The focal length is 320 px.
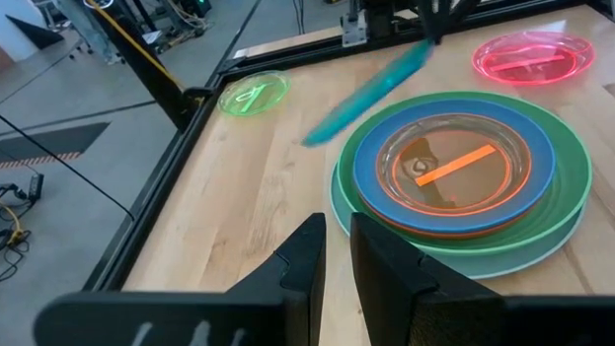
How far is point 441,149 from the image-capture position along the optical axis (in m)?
0.385

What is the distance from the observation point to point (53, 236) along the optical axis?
6.724 feet

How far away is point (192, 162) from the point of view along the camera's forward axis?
55.7cm

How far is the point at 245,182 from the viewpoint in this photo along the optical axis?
0.479 metres

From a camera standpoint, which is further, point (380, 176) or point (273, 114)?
point (273, 114)

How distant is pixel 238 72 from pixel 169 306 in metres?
0.766

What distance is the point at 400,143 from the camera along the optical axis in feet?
1.314

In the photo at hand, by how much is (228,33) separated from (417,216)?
4.284m

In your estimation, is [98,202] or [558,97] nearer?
[558,97]

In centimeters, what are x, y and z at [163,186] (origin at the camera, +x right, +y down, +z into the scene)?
(-23.0, 2.2, 50.9)

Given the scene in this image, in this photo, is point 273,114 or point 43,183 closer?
point 273,114

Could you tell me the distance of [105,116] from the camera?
3.196 metres

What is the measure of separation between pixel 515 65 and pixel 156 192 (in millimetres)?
601

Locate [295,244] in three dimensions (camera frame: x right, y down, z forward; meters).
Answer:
(-0.003, 0.018, 0.080)

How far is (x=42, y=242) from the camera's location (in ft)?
6.693

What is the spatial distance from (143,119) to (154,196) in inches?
109.10

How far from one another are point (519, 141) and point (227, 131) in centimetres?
46.1

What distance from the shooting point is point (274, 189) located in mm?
450

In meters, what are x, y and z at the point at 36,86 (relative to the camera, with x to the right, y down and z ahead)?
(-3.995, -1.279, 4.694)

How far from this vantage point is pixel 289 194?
435 millimetres

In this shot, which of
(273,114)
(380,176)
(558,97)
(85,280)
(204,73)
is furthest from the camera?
(204,73)

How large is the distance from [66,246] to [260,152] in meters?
2.046

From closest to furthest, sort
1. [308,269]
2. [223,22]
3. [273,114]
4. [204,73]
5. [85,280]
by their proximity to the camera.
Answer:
[308,269] → [273,114] → [85,280] → [204,73] → [223,22]
